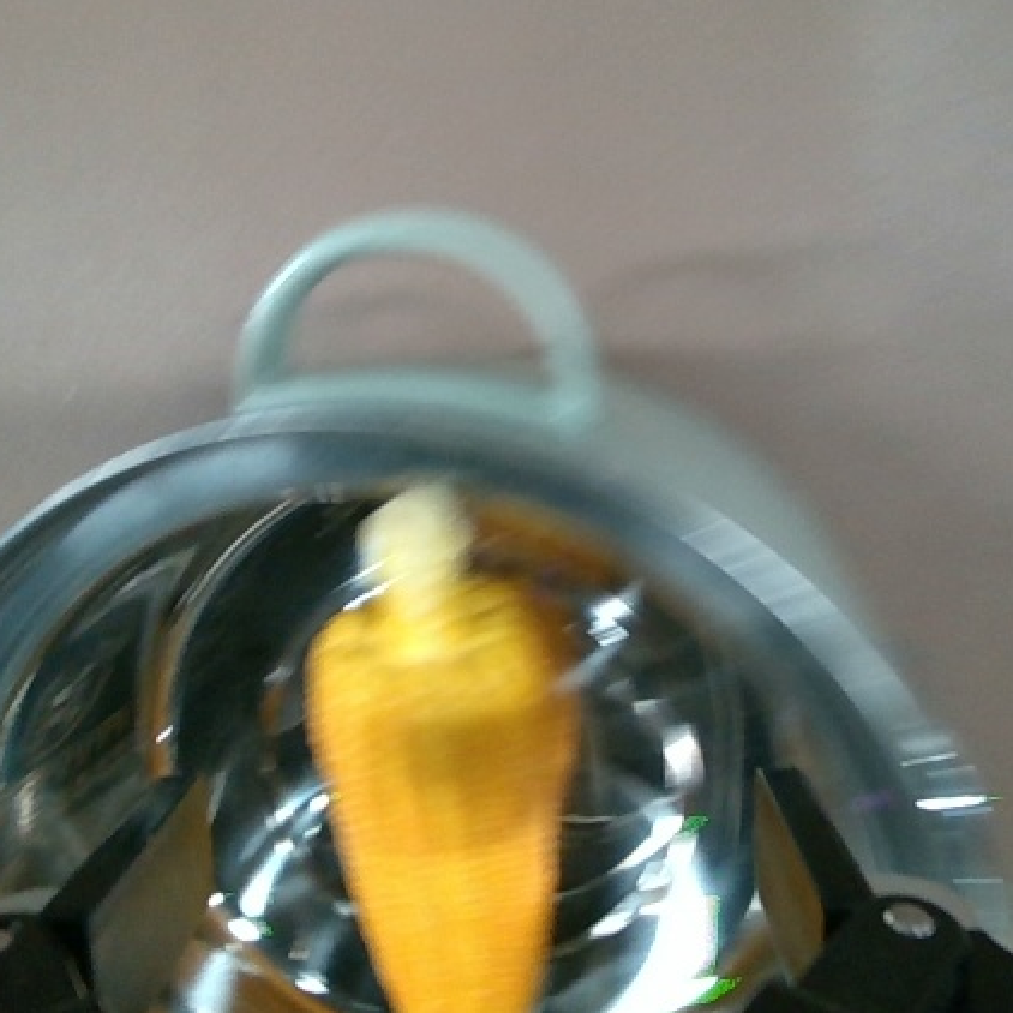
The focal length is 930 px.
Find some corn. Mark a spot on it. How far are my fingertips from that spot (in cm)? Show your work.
Where the fingertips would meet: at (487, 783), depth: about 16.4 cm
Corn: at (442, 723), depth: about 18.3 cm
Forward = object depth - fingertip depth = 18.3 - 16.4 = 1.9 cm
Right of the fingertips: about -1.0 cm
Down from the fingertips: about -0.5 cm
Straight-line distance = sqrt(forward^2 + right^2 + down^2) = sqrt(1.9^2 + (-1.0)^2 + (-0.5)^2) = 2.2 cm
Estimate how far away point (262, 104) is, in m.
0.296
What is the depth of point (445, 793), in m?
0.188
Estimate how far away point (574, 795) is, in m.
0.236
